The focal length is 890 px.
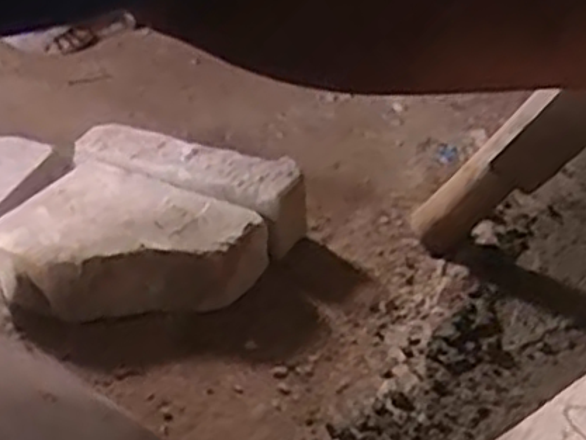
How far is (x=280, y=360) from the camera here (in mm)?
866

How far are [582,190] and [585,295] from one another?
24.8 centimetres

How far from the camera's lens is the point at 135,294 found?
88.8 centimetres

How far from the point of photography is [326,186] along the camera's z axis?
113.6 centimetres

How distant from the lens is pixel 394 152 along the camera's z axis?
4.047ft

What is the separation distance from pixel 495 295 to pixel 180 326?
32.5 centimetres

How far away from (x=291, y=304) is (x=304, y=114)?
19.39 inches

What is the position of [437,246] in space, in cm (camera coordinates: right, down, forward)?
(16.4, 3.0, 101.4)

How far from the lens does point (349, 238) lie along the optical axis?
3.416 ft

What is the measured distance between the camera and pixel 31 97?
1.350 meters

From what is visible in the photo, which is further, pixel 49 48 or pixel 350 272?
pixel 49 48

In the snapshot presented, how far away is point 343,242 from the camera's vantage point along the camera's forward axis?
101.5 cm

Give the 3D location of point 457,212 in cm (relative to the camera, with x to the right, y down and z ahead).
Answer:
(17.5, -0.7, 95.4)

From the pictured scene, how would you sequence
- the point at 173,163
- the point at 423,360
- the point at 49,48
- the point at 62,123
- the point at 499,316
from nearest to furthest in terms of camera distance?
1. the point at 423,360
2. the point at 499,316
3. the point at 173,163
4. the point at 62,123
5. the point at 49,48

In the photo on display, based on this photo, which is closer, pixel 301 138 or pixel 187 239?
pixel 187 239

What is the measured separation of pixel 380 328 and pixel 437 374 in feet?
0.316

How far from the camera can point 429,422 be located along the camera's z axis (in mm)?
764

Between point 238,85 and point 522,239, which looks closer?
point 522,239

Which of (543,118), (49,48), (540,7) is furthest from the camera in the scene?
(49,48)

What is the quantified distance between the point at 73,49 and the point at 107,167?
0.560 meters

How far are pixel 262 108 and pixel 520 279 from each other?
20.39 inches

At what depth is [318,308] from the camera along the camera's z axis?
0.918 m

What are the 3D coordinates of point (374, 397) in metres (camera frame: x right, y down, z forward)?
(0.073, 0.159, 0.801)
